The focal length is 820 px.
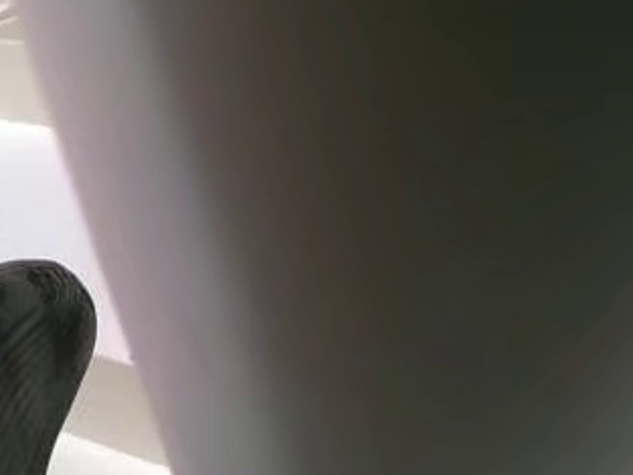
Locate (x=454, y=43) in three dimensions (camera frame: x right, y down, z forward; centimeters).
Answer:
(0.7, -1.0, 4.2)

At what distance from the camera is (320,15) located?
0.141ft

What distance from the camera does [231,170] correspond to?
51 mm

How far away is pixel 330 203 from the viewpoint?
0.049 meters

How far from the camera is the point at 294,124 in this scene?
0.047 meters

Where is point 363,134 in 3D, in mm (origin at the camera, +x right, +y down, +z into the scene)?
(3, -6, 46)

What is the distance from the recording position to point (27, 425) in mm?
75

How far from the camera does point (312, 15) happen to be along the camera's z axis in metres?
0.043

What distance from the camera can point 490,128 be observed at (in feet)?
0.145

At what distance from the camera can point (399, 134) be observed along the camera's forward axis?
0.148 feet

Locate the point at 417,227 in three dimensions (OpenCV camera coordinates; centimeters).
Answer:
(0.6, -0.1, 4.8)

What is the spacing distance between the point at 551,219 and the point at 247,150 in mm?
18

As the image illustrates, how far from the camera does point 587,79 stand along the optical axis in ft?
0.140
